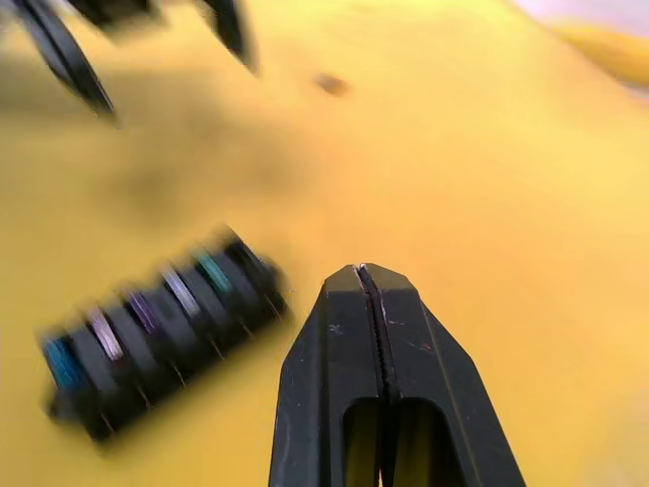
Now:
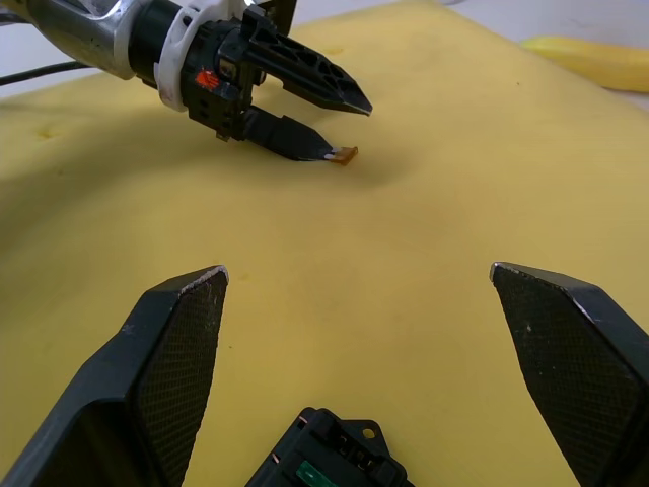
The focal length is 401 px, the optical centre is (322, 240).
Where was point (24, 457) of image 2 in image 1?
on the gripper
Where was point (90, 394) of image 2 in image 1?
on the gripper
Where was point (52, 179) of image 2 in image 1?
hidden
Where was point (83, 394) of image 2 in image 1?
on the gripper
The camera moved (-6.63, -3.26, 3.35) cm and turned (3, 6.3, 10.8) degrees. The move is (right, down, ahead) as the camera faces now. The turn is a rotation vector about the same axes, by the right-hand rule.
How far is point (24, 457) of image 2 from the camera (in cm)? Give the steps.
In image 1: it moves with the camera, so can't triangulate
Depth by eye ~ 5.1 cm
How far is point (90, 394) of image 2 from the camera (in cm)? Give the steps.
In image 1: it moves with the camera, so can't triangulate
Depth by eye ~ 5.7 cm
